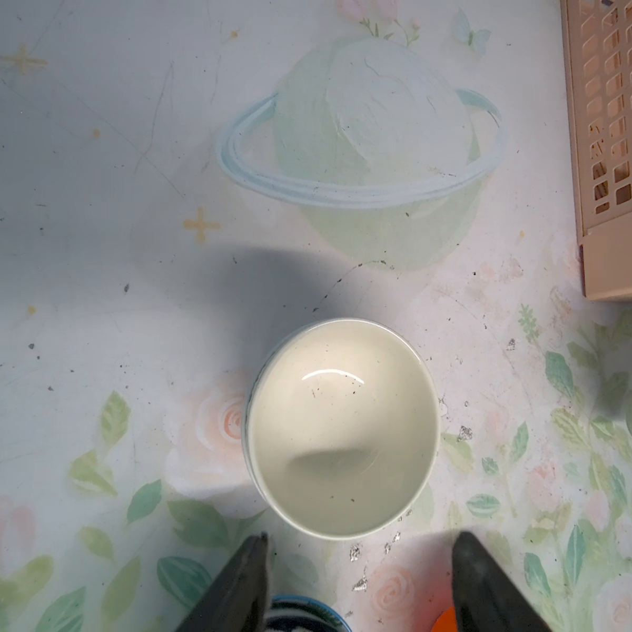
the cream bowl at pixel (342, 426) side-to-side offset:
13 millimetres left
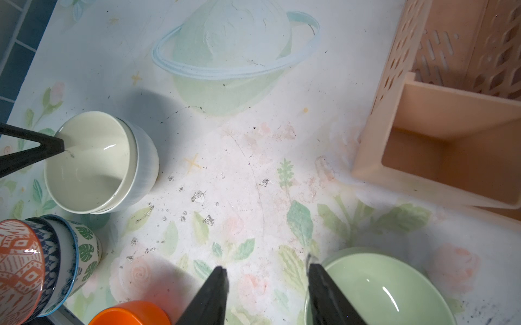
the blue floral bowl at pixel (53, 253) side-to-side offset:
251 millimetres left
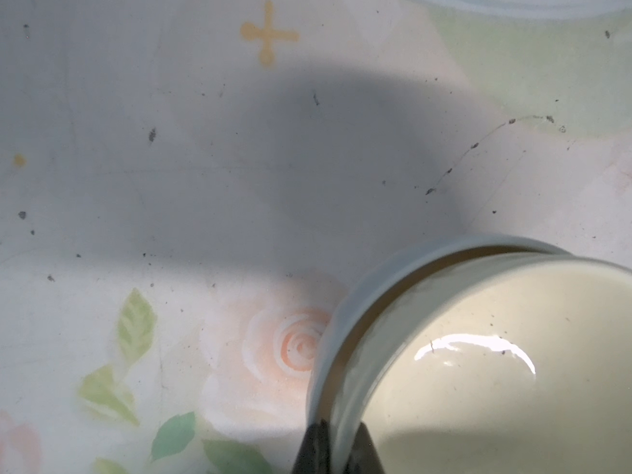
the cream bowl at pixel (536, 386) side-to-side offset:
76 millimetres right
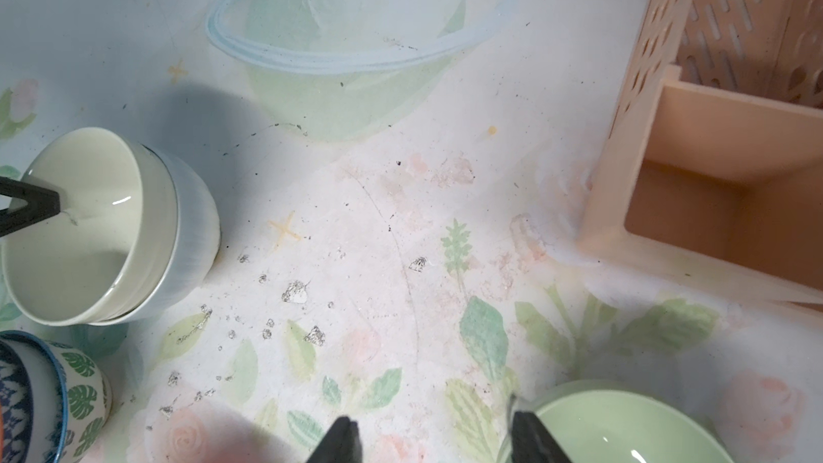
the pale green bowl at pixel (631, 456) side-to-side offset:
126 millimetres right
